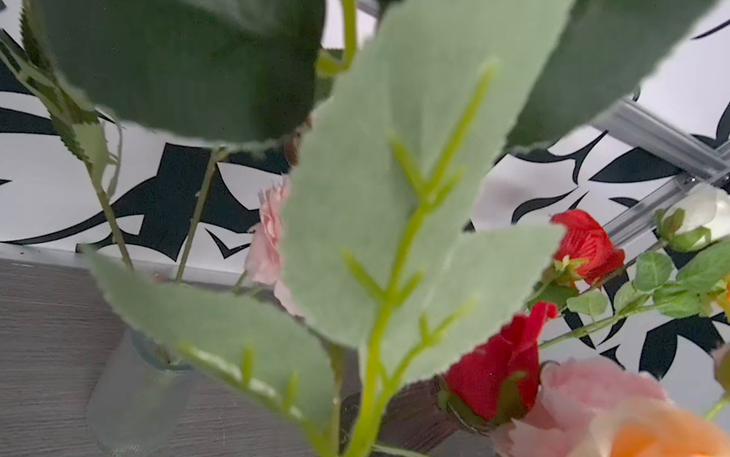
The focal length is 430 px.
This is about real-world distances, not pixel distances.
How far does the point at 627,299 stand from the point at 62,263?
2.030 feet

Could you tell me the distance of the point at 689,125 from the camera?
24.26 inches

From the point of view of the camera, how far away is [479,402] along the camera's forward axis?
0.20 metres

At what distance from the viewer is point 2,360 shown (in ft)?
1.27

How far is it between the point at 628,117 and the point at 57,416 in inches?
26.75

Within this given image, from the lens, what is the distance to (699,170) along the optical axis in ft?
2.13

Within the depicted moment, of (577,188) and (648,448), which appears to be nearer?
(648,448)

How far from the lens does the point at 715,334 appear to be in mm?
660

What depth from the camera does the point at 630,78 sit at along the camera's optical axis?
7.2 centimetres

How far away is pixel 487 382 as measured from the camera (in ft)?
0.64

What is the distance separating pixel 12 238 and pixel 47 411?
0.20 meters

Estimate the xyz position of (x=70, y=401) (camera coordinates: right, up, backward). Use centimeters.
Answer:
(-29.7, -16.2, -39.9)

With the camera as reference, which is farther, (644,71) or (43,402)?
(43,402)

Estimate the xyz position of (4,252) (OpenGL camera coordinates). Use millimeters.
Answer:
(-414, -26, -454)

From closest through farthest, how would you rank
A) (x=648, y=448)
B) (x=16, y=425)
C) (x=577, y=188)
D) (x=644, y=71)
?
(x=644, y=71), (x=648, y=448), (x=16, y=425), (x=577, y=188)

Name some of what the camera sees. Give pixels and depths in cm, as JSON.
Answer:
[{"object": "thin green plastic stem", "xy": [369, 384], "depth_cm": 8.4}]

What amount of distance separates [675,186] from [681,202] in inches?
13.46

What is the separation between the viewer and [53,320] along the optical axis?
432mm
